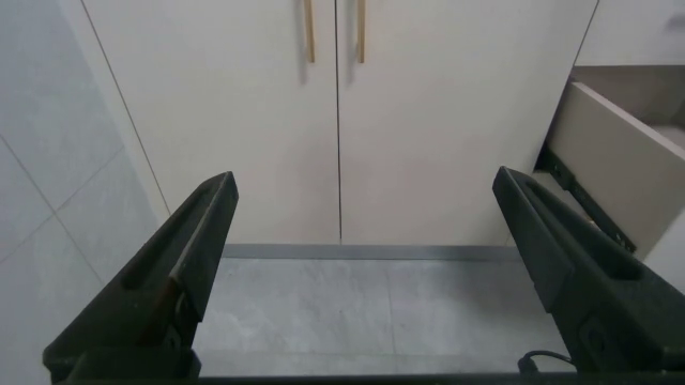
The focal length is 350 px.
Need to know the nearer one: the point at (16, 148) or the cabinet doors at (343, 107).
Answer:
the point at (16, 148)
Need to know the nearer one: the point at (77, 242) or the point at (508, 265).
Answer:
the point at (77, 242)
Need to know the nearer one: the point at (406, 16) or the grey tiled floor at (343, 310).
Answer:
the point at (406, 16)
